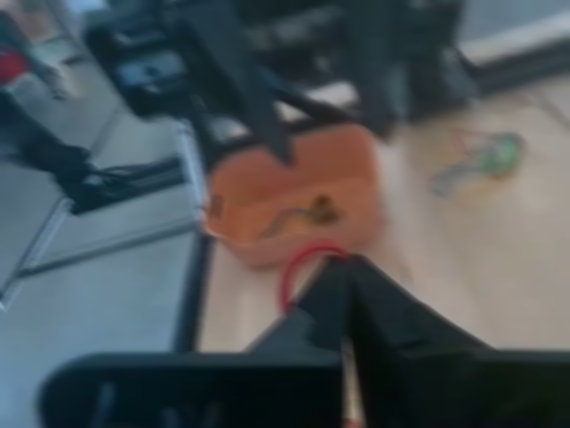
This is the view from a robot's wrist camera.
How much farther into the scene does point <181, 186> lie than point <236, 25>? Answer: 49.5 cm
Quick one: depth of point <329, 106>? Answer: 59.0 cm
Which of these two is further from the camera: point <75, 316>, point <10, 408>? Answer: point <75, 316>
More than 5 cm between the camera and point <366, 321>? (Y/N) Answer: Y
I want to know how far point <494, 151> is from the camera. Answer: 47.4 cm
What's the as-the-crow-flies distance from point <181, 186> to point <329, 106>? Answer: 27.9 cm
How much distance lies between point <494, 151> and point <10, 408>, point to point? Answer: 194.8 cm
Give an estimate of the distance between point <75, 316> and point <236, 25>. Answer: 203.3 cm
